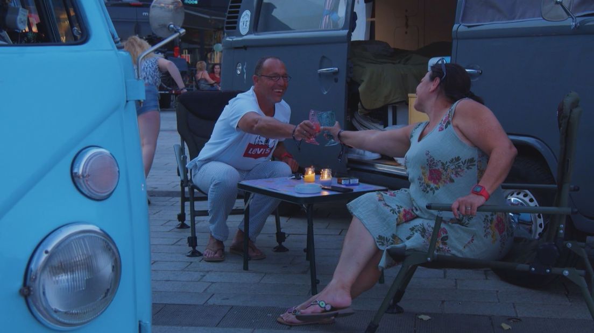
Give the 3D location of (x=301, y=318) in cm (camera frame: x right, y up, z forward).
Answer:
(2, -79, 360)

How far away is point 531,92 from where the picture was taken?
4.21m

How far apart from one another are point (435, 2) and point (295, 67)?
214cm

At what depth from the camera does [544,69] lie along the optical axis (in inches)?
163

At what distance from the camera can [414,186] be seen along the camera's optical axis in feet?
12.1

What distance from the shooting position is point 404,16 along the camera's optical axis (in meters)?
7.59

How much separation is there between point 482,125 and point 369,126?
2569mm

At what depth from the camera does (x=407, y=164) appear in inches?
147

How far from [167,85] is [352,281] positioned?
21.5ft

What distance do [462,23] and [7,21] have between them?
3.07 meters

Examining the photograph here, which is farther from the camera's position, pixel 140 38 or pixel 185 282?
pixel 140 38

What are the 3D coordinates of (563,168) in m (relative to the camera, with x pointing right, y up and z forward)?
(1.21, -0.01, 3.16)

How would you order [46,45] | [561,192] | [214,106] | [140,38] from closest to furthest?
[46,45], [561,192], [214,106], [140,38]

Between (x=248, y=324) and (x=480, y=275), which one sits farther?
(x=480, y=275)

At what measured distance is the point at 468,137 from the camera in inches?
136

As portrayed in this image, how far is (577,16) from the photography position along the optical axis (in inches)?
157

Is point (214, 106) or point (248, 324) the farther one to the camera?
point (214, 106)

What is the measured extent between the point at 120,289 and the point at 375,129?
14.0 feet

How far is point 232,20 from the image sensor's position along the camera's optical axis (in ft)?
23.6

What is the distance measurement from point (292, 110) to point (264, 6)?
4.08 ft

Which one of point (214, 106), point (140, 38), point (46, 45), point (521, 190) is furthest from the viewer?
point (140, 38)

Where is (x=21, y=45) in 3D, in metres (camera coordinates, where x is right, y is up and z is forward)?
(-0.76, 0.33, 1.91)

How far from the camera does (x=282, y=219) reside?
263 inches
